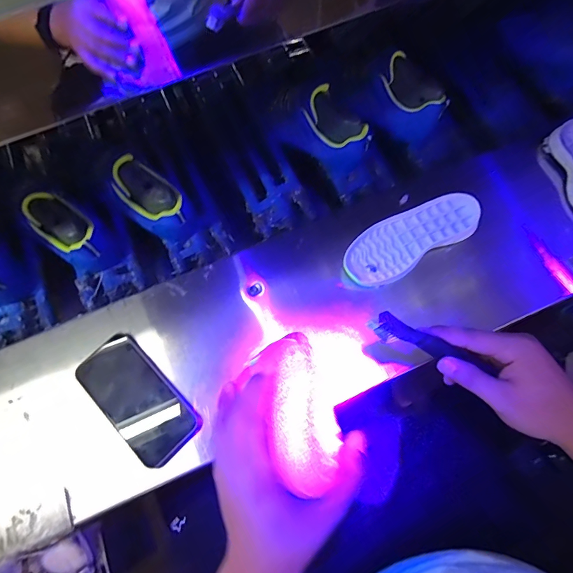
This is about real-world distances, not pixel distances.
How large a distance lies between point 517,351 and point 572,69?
2.242 ft

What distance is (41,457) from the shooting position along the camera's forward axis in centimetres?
47.8

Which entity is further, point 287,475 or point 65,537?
point 65,537

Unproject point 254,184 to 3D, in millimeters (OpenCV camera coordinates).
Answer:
(-51, -166, 640)

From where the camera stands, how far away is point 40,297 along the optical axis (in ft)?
1.95

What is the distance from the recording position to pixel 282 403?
11.41 inches

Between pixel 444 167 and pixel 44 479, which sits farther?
pixel 444 167

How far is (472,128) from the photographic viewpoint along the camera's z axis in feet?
2.18

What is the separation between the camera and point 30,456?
1.563 ft

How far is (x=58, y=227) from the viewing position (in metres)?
0.53

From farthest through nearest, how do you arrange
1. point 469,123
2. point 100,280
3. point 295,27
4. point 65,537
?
point 295,27 → point 469,123 → point 100,280 → point 65,537

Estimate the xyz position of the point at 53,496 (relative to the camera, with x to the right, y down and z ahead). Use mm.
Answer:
(-273, 246, 460)

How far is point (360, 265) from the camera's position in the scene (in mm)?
532

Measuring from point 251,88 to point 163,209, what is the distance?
0.33 meters

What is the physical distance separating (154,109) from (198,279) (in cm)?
36.7

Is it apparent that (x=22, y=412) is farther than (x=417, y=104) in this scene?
No

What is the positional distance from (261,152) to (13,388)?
49.8 cm

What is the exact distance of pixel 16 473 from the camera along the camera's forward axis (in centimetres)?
46.9

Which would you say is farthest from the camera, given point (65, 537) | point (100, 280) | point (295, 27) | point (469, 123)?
point (295, 27)

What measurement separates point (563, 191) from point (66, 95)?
0.87 meters

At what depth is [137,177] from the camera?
0.54 m

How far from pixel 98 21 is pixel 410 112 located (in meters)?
0.45

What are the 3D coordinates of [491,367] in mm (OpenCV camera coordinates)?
(186, 73, 356)
